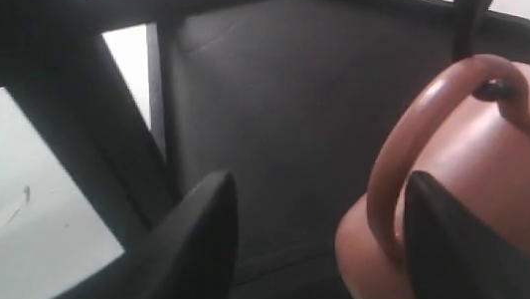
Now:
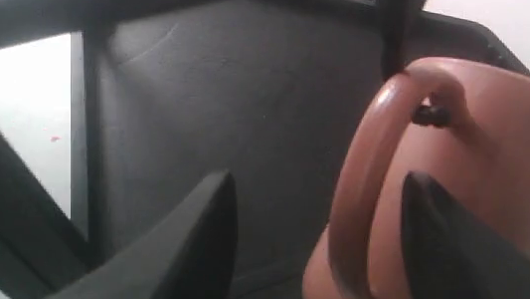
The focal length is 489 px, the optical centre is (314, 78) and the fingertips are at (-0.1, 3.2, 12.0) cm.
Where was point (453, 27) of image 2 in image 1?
[508, 24]
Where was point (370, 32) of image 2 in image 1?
[423, 27]
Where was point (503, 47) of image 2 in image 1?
out of view
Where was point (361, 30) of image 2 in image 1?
[413, 24]
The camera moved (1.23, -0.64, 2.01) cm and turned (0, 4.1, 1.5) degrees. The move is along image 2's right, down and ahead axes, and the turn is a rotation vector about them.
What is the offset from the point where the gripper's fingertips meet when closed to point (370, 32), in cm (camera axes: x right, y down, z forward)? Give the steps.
Same point in image 1: (423, 27)
Lens distortion: small
Corrected for the turn = (423, 27) rotated by (0, -4.1, -1.5) degrees = (385, 25)
Shift in x = 385 - 370 = 15 px
Pixels from centre = 385 - 314 = 71 px
Depth = (focal length × move right - pixels from centre × move ahead) / shift = (489 × 1.23 - 71 × 2.01) / 15 = (601.47 - 142.71) / 15 = 458.76 / 15 = 30.6 cm
Right of the camera = (x - centre x) × depth / focal length = (370 - 314) × 30.6 / 489 = 3.5 cm
Down from the camera = (y - centre y) × depth / focal length = (32 - 78) × 30.6 / 489 = -2.9 cm
Offset = (right, down, depth) - fingertips = (3.5, -2.9, 30.6) - (-0.1, 3.2, 12.0) = (3.6, -6.1, 18.6) cm
Between the fingers? no
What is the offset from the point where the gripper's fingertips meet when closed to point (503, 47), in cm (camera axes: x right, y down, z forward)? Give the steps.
Same point in image 1: out of view, so can't triangulate
Estimated depth ≈ 27.9 cm
Right of the camera = (x - centre x) × depth / focal length = (503 - 314) × 27.9 / 489 = 10.8 cm
Down from the camera = (y - centre y) × depth / focal length = (47 - 78) × 27.9 / 489 = -1.8 cm
Offset = (right, down, depth) - fingertips = (10.8, -1.8, 27.9) - (-0.1, 3.2, 12.0) = (10.9, -5.0, 15.9) cm
Between the fingers? no
